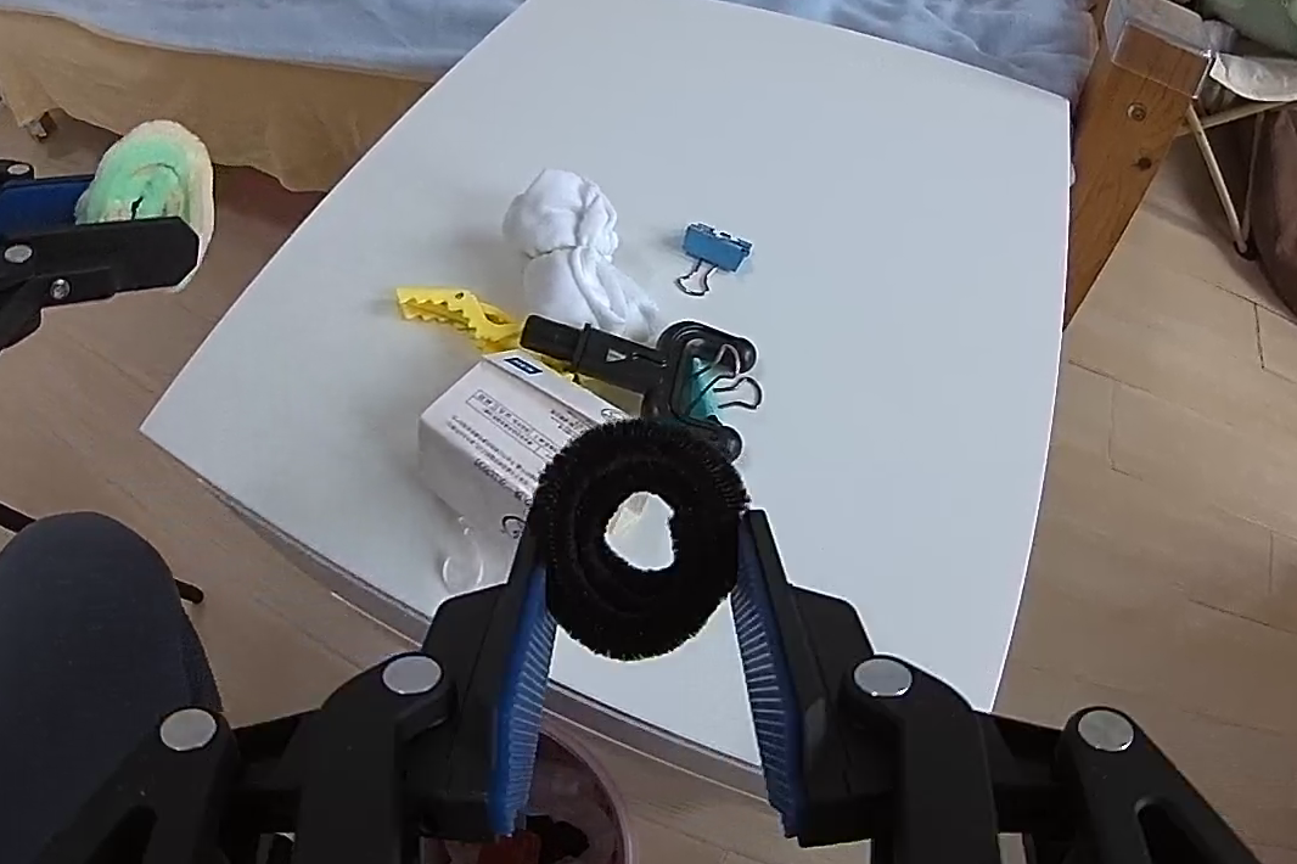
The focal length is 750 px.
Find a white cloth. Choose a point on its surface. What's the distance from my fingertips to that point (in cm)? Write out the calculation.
Where the fingertips would meet: pixel (645, 558), depth ≈ 12.9 cm
White cloth: pixel (562, 219), depth ≈ 28.3 cm
Ahead = object depth - fingertip depth = 28.3 - 12.9 = 15.4 cm
Right of the fingertips ≈ -3.1 cm
Down from the fingertips ≈ -8.7 cm
Total distance = √(ahead² + right² + down²) = √(15.4² + (-3.1)² + (-8.7)²) = 18.0 cm
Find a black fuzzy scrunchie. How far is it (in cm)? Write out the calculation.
Pixel: (623, 609)
Edges: (616, 659), (650, 420)
Size in pixels = √((650 - 616)² + (659 - 420)²) = 241 px
Actual size ≈ 3.8 cm
Distance = focal length × actual size / size in pixels = 750 × 3.8 / 241 = 11.8 cm
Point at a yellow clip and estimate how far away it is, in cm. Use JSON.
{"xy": [454, 307], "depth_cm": 28.8}
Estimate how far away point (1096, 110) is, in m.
0.384
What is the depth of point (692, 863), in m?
0.554
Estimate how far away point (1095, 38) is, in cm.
45.7
